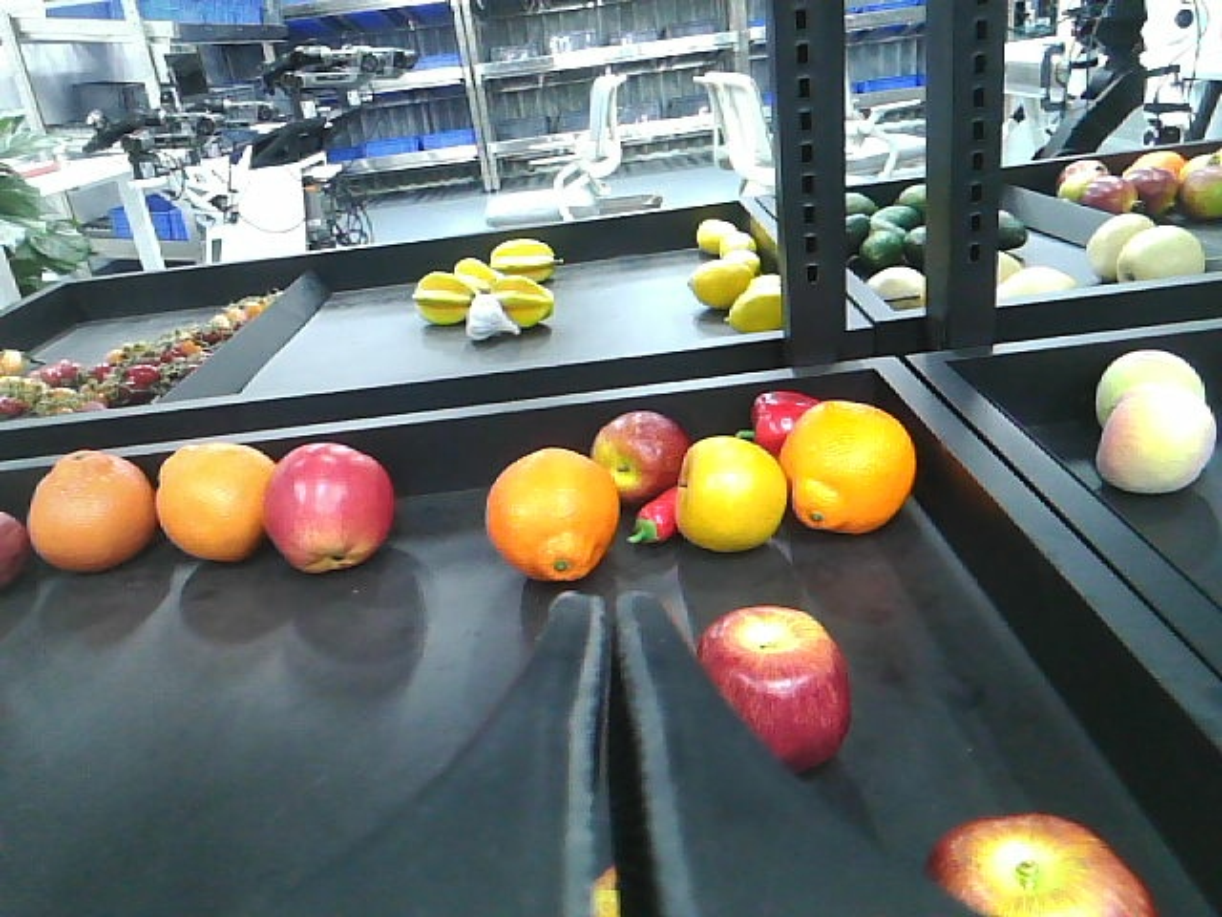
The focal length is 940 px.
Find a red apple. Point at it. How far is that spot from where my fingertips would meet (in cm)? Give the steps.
Where the fingertips would meet: at (617, 665), depth ≈ 12.0 cm
Red apple: at (770, 658), depth ≈ 44.9 cm
Ahead = object depth - fingertip depth = 44.9 - 12.0 = 32.9 cm
Right of the fingertips ≈ 7.3 cm
Down from the fingertips ≈ 7.8 cm
Total distance = √(ahead² + right² + down²) = √(32.9² + 7.3² + 7.8²) = 34.6 cm
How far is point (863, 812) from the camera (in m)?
0.45
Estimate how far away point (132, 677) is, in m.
0.62
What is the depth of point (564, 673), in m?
0.09
